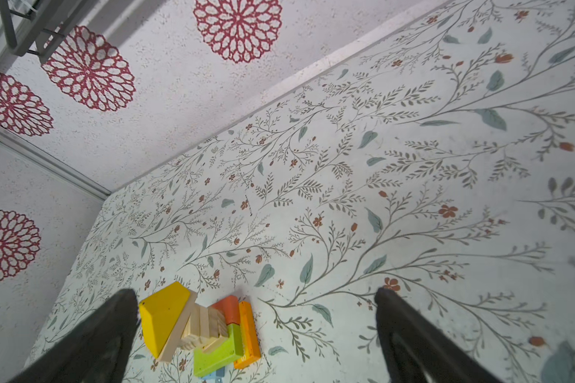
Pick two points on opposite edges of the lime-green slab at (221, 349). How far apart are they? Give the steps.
True size ≈ 6.6 cm
Opposite edges: (193, 371), (241, 335)
Size in the image = √((241 − 193)² + (371 − 335)²) = 60 px
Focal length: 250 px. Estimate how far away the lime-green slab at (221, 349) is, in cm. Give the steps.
Depth = focal length × true size / size in the image = 250 × 6.6 / 60 = 27.5 cm
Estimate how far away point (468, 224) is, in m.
0.23
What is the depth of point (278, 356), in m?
0.27
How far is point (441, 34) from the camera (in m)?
0.38
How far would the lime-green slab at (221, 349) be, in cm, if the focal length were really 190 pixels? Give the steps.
Depth = focal length × true size / size in the image = 190 × 6.6 / 60 = 20.9 cm
